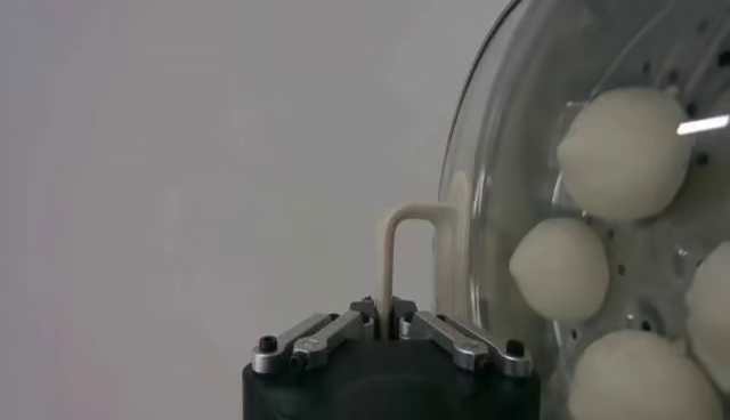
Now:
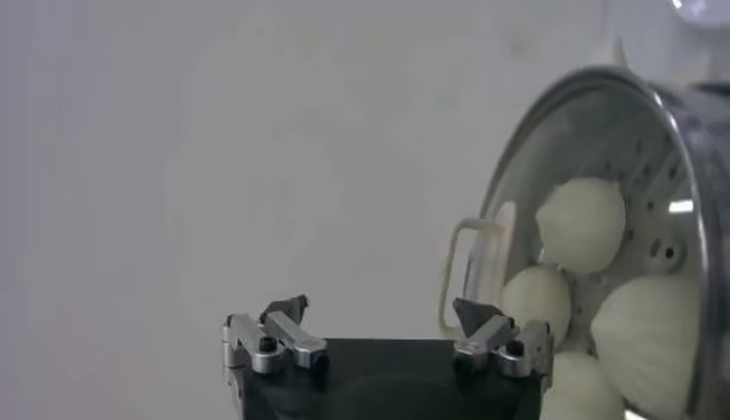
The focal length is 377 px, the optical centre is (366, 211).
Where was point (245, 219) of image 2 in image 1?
[186, 212]
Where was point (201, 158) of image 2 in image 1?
[114, 147]
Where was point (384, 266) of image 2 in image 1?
[361, 238]
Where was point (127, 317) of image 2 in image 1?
[69, 352]
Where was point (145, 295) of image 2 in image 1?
[85, 322]
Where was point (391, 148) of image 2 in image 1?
[345, 97]
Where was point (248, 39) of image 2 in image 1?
out of view
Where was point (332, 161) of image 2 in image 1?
[277, 124]
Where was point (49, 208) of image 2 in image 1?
out of view
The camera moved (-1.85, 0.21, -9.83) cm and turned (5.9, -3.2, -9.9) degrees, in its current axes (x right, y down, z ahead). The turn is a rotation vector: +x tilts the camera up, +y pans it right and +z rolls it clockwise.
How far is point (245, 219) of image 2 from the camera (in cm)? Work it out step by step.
In image 1: (186, 212)
Lens distortion: small
Without the rotation = (186, 212) rotated by (-5.9, 3.2, 9.9) degrees = (210, 222)
Shift in x = 210 − 245 = -35 px
Pixels from centre = 210 − 366 = -156 px
Depth = (focal length × move right − pixels from centre × move ahead) ÷ shift = (377 × (-1.85) − (-156) × (-9.83)) ÷ (-35) = (-697.45 − 1533.48) ÷ (-35) = -2230.93 ÷ (-35) = 63.7 cm
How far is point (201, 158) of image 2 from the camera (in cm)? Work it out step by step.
In image 1: (114, 147)
Lens distortion: small
Without the rotation = (114, 147) rotated by (-5.9, 3.2, 9.9) degrees = (158, 149)
Shift in x = 158 − 201 = -43 px
Pixels from centre = 158 − 366 = -208 px
Depth = (focal length × move right − pixels from centre × move ahead) ÷ shift = (377 × (-1.85) − (-208) × (-9.83)) ÷ (-43) = (-697.45 − 2044.64) ÷ (-43) = -2742.09 ÷ (-43) = 63.8 cm
